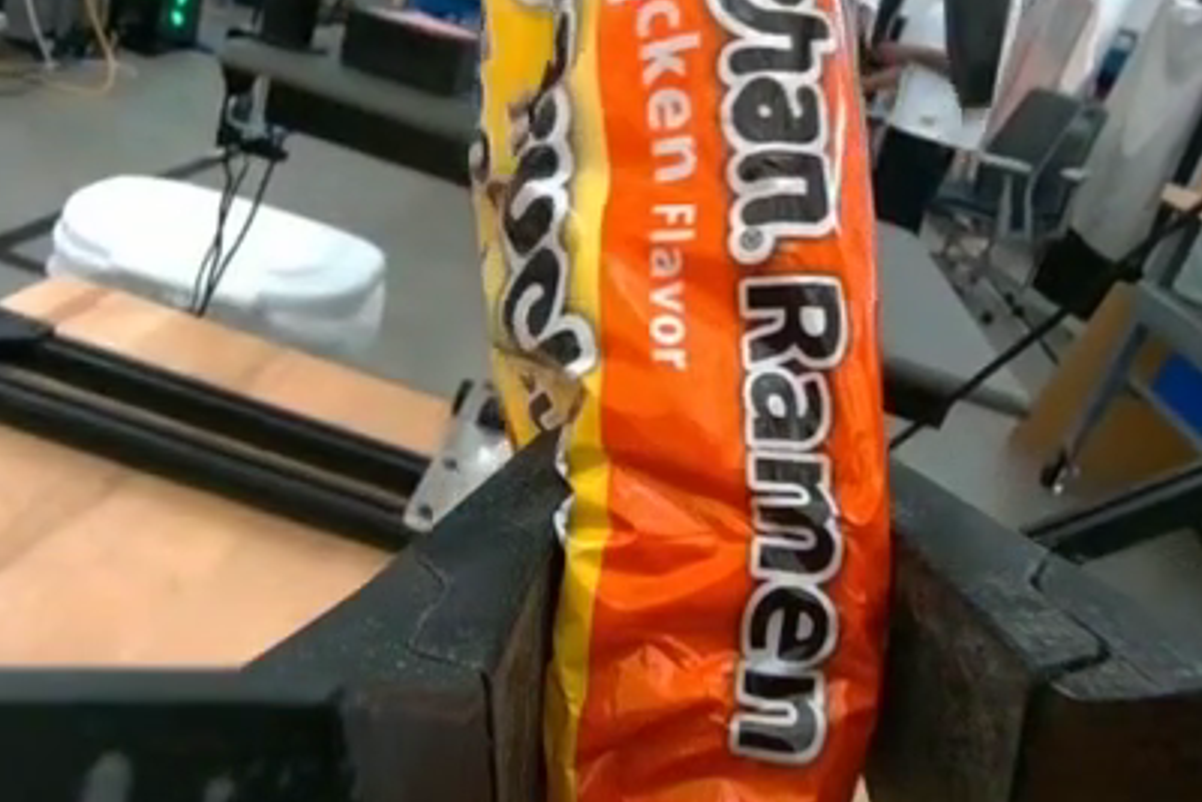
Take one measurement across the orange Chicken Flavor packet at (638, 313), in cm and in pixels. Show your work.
Physical size ~ 3.8 cm
Opposite edges: (487, 321), (875, 303)
Apparent size = sqrt((875 - 487)**2 + (321 - 303)**2) = 388 px
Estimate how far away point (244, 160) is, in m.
1.036
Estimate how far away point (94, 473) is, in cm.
50.0
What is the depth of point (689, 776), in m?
0.077
